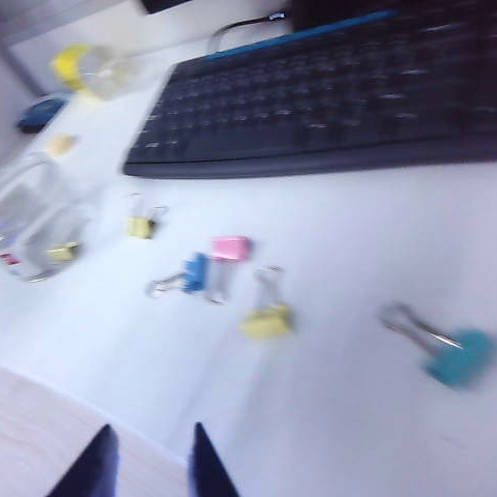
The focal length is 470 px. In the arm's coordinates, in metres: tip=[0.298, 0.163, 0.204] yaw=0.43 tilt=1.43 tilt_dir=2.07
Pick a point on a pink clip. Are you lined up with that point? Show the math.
Pink clip: pixel (228, 247)
Going straight down, the gripper lands: below the image
Error right in the image ≈ -0.030 m
Error up in the image ≈ 0.189 m
Image right, in the arm's axes = (cos(yaw), sin(yaw)) = (cos(0.43), sin(0.43)) = (0.909, 0.417)
Image up, in the arm's axes = (-sin(yaw), cos(yaw)) = (-0.417, 0.909)
Move = error right × image right + error up × image up = -0.030 × (0.909, 0.417) + 0.189 × (-0.417, 0.909) = (-0.106, 0.159) m
Target = tip + move = (0.298, 0.163) + (-0.106, 0.159) = (0.192, 0.322) m
Distance to move = √((-0.106)² + 0.159²) = 0.191 m
Lined up (within 0.02 m)? 0.191 ≥ 0.02, so no
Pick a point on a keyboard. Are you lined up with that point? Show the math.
Keyboard: pixel (418, 85)
Going straight down, the gripper lands: below the image
Error right in the image ≈ 0.113 m
Error up in the image ≈ 0.239 m
Image right, in the arm's axes = (cos(yaw), sin(yaw)) = (cos(0.43), sin(0.43)) = (0.909, 0.417)
Image up, in the arm's axes = (-sin(yaw), cos(yaw)) = (-0.417, 0.909)
Move = error right × image right + error up × image up = 0.113 × (0.909, 0.417) + 0.239 × (-0.417, 0.909) = (0.003, 0.264) m
Target = tip + move = (0.298, 0.163) + (0.003, 0.264) = (0.301, 0.427) m
Distance to move = √(0.003² + 0.264²) = 0.264 m
Lined up (within 0.02 m)? 0.264 ≥ 0.02, so no
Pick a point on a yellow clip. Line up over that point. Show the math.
Yellow clip: pixel (64, 253)
Going straight down, the gripper lands: below the image
Error right in the image ≈ -0.184 m
Error up in the image ≈ 0.257 m
Image right, in the arm's axes = (cos(yaw), sin(yaw)) = (cos(0.43), sin(0.43)) = (0.909, 0.417)
Image up, in the arm's axes = (-sin(yaw), cos(yaw)) = (-0.417, 0.909)
Move = error right × image right + error up × image up = -0.184 × (0.909, 0.417) + 0.257 × (-0.417, 0.909) = (-0.274, 0.157) m
Target = tip + move = (0.298, 0.163) + (-0.274, 0.157) = (0.024, 0.320) m
Distance to move = √((-0.274)² + 0.157²) = 0.316 m
Lined up before the move (within 0.02 m)? 0.316 ≥ 0.02, so no
